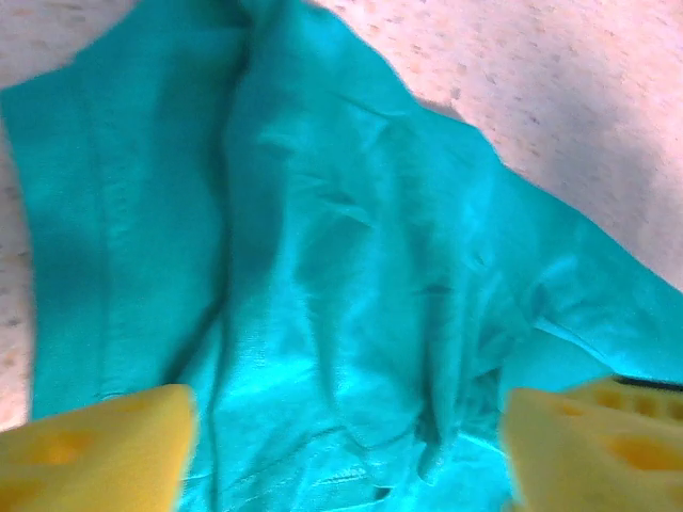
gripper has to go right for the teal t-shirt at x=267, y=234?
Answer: no
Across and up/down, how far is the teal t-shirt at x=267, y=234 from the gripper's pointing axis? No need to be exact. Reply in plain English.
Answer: The alignment correction needed for the teal t-shirt at x=267, y=234 in the end effector's frame is 2 centimeters to the left and 2 centimeters up.
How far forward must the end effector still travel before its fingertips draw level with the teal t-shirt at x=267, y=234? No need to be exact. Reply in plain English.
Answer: The teal t-shirt at x=267, y=234 lies ahead of the gripper tips, along the gripper axis, by 5 centimeters.
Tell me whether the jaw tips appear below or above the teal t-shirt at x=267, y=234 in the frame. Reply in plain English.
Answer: The jaw tips appear below the teal t-shirt at x=267, y=234 in the frame.
